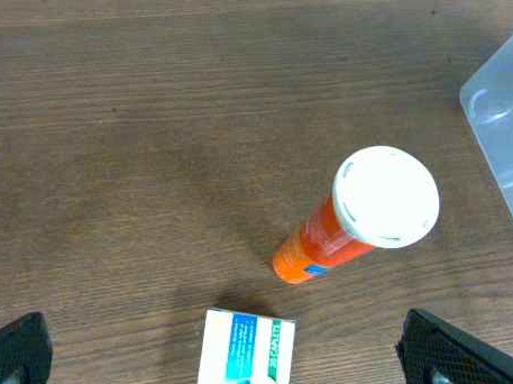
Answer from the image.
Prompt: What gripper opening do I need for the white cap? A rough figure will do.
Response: About 3 centimeters

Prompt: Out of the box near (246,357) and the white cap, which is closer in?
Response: The white cap

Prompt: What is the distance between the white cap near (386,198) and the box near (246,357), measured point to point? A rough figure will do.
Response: About 13 centimeters

